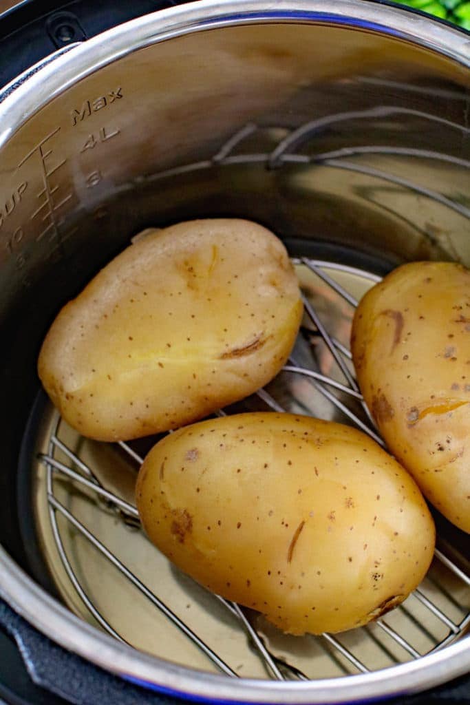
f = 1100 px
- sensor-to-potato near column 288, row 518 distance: 358 mm
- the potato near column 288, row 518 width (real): 65 mm
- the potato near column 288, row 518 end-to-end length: 100 mm
